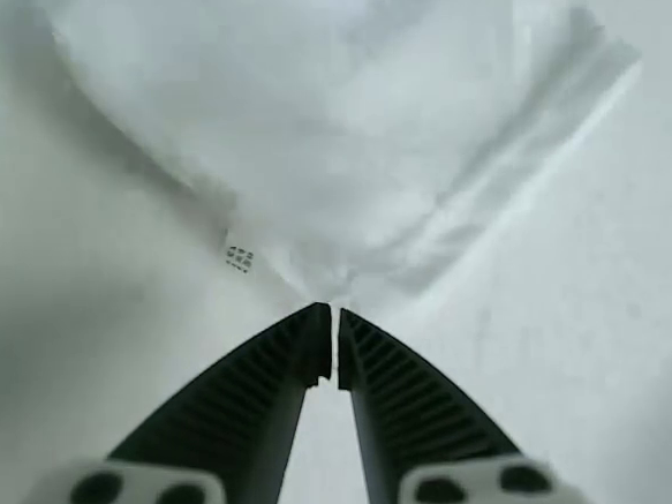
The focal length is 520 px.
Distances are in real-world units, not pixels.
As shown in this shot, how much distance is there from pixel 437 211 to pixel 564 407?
0.089m

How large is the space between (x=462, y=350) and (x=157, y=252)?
117 millimetres

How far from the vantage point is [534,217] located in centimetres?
20.0

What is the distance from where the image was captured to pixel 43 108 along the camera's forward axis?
0.182 meters

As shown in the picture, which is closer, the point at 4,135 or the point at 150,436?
the point at 150,436

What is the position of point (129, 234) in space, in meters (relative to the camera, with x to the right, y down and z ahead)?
(-0.072, -0.006, 0.185)

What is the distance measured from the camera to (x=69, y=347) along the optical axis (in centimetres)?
18.2

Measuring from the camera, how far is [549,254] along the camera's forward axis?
0.658ft

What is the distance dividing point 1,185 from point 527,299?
7.57 inches

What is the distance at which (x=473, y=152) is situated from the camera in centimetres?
19.7

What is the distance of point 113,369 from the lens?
0.602 ft

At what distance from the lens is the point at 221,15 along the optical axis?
18.9 cm

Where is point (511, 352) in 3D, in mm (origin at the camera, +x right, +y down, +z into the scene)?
(66, 38, 199)

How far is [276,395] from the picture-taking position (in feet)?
0.331

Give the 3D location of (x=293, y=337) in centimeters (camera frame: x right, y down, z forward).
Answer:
(-1.0, 1.9, 12.0)

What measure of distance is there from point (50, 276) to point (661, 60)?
0.243 metres

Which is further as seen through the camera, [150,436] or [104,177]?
[104,177]

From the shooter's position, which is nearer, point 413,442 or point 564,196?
point 413,442

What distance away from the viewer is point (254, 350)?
0.114m

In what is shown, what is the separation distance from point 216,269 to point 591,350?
146 mm

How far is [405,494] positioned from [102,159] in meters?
0.157
